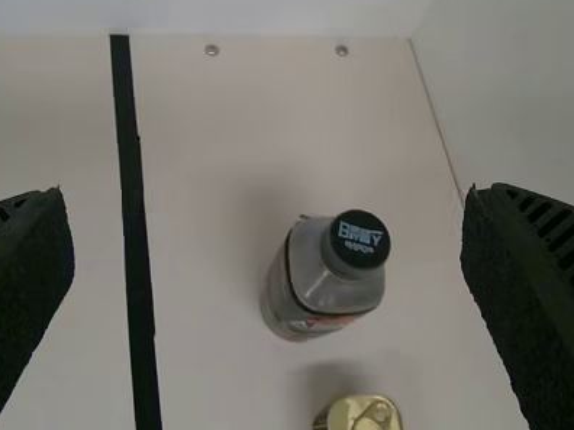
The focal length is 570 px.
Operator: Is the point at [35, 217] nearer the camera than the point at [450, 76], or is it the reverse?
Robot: the point at [35, 217]
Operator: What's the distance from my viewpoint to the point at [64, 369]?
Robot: 431 millimeters
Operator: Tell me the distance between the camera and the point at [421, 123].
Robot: 587 millimeters
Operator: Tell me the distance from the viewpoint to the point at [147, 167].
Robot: 504 millimeters
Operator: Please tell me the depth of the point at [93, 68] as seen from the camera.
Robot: 528 millimeters
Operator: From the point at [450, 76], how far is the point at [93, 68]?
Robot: 348 millimeters
